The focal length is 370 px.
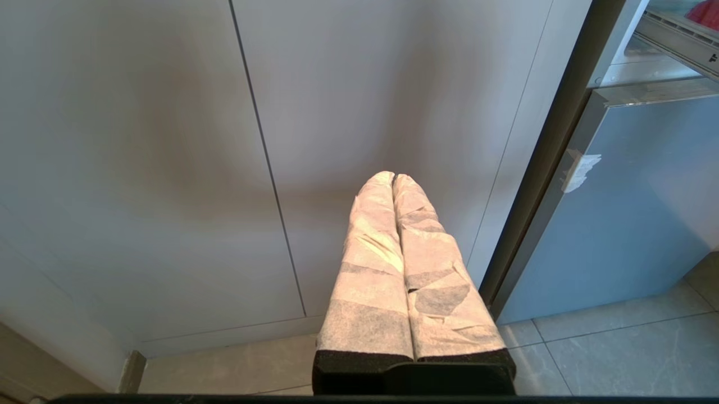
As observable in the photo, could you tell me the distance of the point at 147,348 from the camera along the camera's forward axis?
3.445 feet

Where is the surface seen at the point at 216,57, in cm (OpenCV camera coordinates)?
(-19.5, -20.2, 51.2)

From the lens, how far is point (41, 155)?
22.36 inches

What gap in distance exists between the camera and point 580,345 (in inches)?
44.38

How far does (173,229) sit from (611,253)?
3.439ft

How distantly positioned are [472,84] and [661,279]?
1.003 metres

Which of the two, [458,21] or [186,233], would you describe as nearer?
[458,21]

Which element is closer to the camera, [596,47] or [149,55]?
[149,55]

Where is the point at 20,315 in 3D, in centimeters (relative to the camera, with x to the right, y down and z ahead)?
(-63.1, 21.1, 69.5)

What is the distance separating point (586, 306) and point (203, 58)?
4.148 feet

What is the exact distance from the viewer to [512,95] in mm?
648

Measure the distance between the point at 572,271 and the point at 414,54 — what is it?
0.761 m

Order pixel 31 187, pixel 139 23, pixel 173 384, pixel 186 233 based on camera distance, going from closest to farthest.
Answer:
1. pixel 139 23
2. pixel 31 187
3. pixel 186 233
4. pixel 173 384

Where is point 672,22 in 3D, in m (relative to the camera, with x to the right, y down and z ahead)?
(0.478, -0.274, 0.562)

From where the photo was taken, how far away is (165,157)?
611 mm

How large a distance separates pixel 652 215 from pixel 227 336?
114.9cm

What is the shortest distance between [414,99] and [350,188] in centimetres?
21.5

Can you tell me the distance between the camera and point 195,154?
0.617 m

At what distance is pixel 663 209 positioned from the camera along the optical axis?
846 millimetres

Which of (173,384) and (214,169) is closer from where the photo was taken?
(214,169)

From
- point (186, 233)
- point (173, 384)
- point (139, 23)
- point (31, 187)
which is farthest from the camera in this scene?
point (173, 384)

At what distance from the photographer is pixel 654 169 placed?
737mm

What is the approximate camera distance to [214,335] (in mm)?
1059
